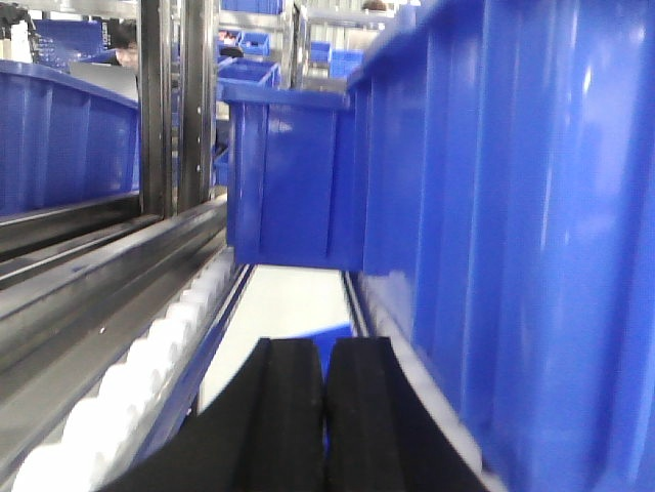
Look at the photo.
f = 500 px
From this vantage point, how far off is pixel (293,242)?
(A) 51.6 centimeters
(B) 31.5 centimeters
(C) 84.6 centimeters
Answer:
(A) 51.6 centimeters
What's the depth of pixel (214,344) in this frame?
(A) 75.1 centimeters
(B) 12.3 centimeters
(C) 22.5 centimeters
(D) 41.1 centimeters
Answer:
(D) 41.1 centimeters
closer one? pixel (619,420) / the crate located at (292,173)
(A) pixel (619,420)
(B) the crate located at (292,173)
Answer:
(A) pixel (619,420)
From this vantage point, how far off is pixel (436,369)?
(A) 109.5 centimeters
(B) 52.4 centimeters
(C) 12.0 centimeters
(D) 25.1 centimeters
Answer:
(D) 25.1 centimeters
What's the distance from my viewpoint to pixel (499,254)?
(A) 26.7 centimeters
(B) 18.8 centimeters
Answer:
(B) 18.8 centimeters
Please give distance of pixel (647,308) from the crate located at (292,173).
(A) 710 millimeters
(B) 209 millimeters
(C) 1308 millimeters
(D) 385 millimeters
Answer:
(D) 385 millimeters
